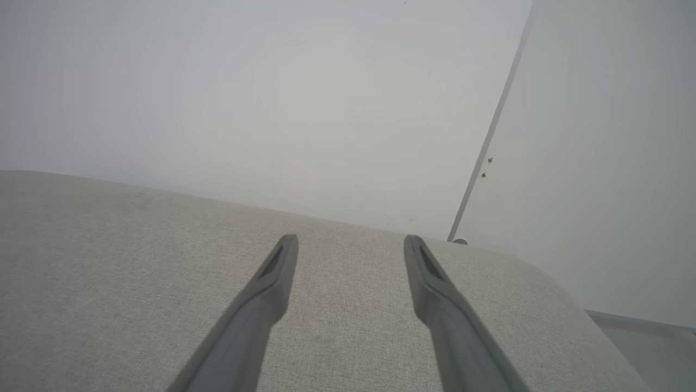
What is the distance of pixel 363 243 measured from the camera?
0.41 m

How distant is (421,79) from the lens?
522 mm

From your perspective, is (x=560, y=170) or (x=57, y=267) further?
(x=560, y=170)

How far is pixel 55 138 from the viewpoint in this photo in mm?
628

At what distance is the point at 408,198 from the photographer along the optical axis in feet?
2.09

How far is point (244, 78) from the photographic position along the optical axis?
21.48 inches

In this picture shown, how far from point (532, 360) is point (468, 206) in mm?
437

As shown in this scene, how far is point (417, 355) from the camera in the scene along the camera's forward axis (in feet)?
0.83

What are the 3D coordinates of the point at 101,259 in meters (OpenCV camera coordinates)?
(-0.275, 0.071, 0.294)

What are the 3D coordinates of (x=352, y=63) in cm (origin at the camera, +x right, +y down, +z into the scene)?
(1.1, -25.7, 51.9)

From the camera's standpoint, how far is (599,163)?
588mm

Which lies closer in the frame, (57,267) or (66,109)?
(57,267)

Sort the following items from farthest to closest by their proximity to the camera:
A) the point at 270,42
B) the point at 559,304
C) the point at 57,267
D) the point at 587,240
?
1. the point at 587,240
2. the point at 270,42
3. the point at 559,304
4. the point at 57,267

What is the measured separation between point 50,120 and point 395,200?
0.85 meters

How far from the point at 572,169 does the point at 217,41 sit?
0.81 m

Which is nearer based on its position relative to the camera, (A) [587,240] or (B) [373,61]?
(B) [373,61]

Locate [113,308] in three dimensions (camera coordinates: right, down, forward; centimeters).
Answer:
(-21.5, 10.4, 24.1)

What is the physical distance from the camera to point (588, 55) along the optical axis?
500 mm

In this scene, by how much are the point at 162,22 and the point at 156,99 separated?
0.15 meters

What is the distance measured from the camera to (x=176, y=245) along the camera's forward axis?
33.3cm

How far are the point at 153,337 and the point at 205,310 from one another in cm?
4.4

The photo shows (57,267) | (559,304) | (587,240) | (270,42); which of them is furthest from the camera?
(587,240)

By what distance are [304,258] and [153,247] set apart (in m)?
0.18
